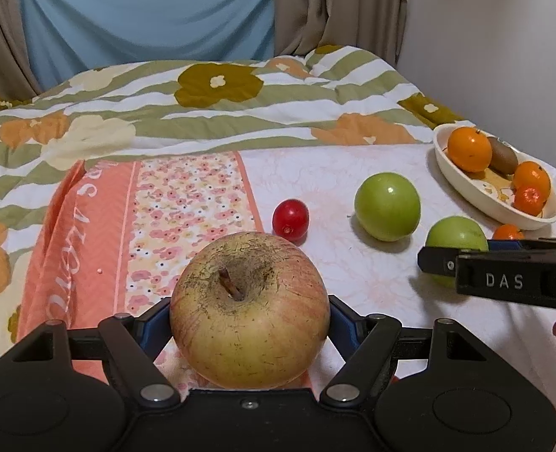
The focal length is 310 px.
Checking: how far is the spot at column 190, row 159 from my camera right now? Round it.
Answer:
13 inches.
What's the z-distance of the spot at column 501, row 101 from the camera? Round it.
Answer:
35 inches.
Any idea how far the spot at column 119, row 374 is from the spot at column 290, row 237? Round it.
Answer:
7 inches.
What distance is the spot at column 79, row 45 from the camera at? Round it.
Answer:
41 inches.
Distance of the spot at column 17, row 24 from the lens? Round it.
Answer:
30 inches.
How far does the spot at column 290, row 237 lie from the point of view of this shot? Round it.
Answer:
9 inches.
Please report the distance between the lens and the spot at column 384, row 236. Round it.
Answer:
9 inches.
